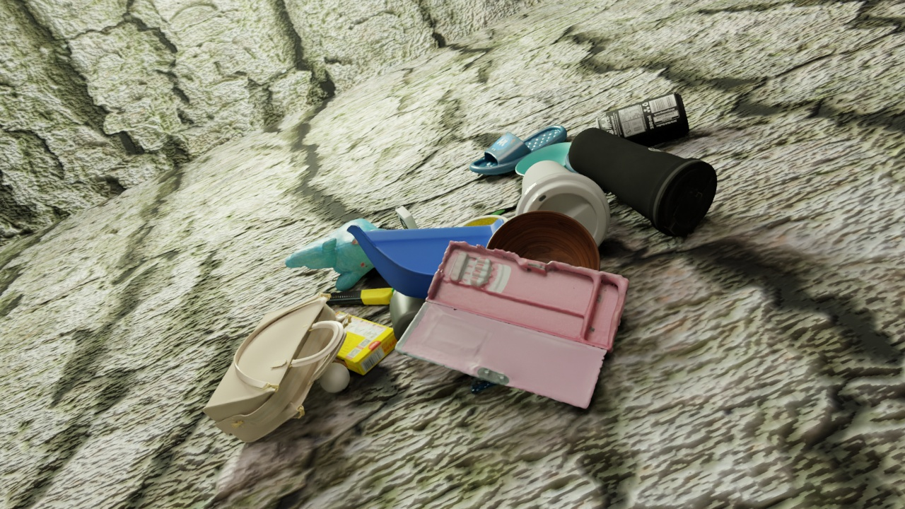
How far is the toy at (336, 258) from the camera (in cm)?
112.9
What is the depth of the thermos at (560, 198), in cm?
98.1
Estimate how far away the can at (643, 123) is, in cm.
114.2
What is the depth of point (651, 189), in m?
0.866
